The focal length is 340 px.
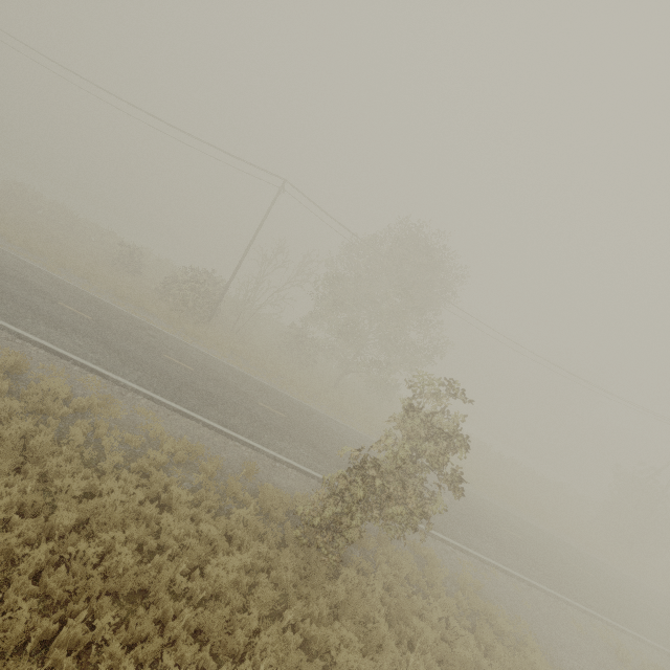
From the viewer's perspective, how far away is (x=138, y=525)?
760cm

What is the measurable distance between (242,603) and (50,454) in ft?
18.4

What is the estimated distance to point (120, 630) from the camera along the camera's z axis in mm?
5664

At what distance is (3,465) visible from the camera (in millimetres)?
7016

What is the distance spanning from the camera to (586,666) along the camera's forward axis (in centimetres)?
1160

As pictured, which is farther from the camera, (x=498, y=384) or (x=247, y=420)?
(x=498, y=384)

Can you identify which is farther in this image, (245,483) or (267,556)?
(245,483)

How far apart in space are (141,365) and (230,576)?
9613mm

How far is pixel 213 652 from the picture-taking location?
623cm

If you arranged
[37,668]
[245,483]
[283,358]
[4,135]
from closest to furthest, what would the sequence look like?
[37,668] < [245,483] < [283,358] < [4,135]

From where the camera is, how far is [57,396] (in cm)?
939

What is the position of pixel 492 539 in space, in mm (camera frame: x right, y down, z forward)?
(7738, 10052, 16453)

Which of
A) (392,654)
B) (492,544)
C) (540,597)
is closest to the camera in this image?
(392,654)

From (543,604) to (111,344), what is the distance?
2098 centimetres

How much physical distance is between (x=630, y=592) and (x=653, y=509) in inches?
501

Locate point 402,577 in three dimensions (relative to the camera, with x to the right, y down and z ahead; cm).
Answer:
(208, 745, 1030)

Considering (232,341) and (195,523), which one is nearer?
(195,523)
